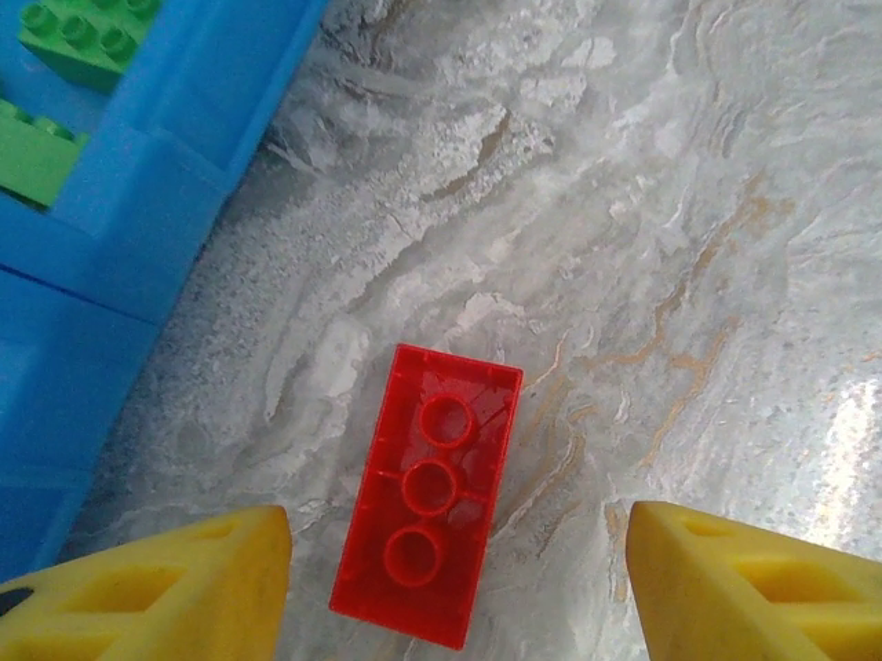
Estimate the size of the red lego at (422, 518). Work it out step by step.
Actual size ≈ 6.3 cm
Edges: (395, 628), (463, 358)
Apparent size = √((463 − 395)² + (628 − 358)²) = 278 px
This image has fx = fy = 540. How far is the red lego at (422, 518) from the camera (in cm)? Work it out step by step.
Distance from the camera = focal length × actual size / apparent size = 540 × 6.3 / 278 = 12.2 cm
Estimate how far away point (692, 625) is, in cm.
6.9
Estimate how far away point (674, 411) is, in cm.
14.4
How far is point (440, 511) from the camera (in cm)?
12.5
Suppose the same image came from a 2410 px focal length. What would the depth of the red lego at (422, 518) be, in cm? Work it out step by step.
Distance from the camera = focal length × actual size / apparent size = 2410 × 6.3 / 278 = 54.6 cm
